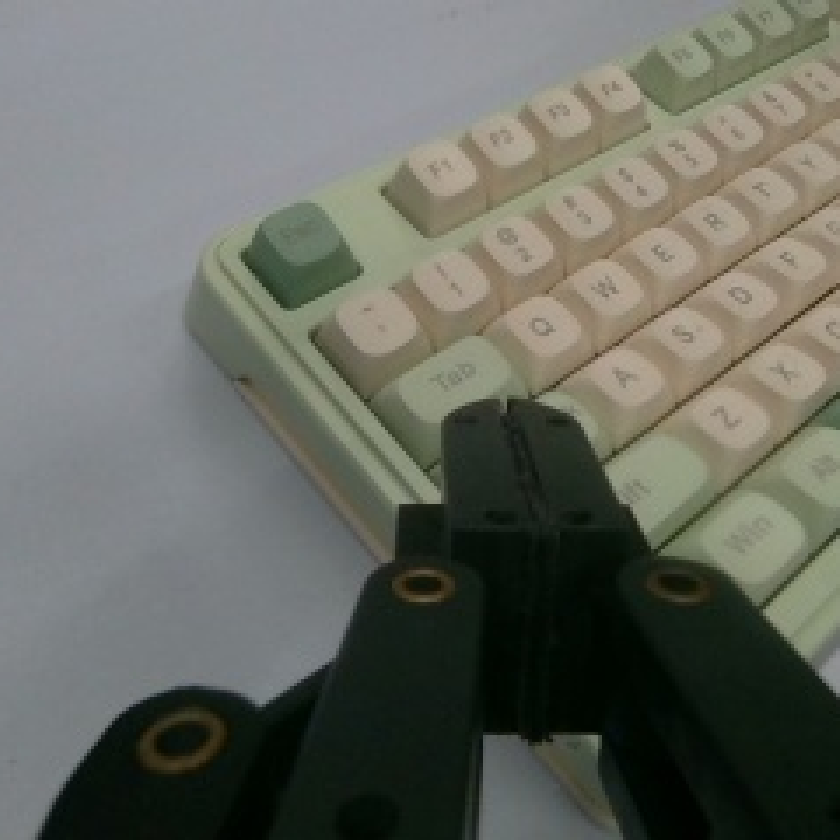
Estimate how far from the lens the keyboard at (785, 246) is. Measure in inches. The camera is 6.9 inches from the keyboard at (785, 246).
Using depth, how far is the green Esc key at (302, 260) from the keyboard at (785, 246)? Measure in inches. They're about 4.3 inches apart.
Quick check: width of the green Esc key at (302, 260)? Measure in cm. Around 1.9 centimetres across.
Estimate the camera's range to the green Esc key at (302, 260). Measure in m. Approximately 0.155 metres.
